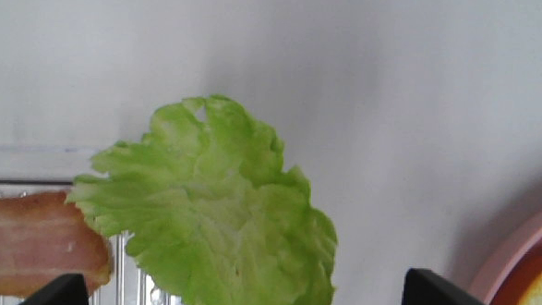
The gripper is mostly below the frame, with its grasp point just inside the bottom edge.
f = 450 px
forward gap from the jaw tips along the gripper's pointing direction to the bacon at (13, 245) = 8 centimetres
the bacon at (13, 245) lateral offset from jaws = left by 10 centimetres
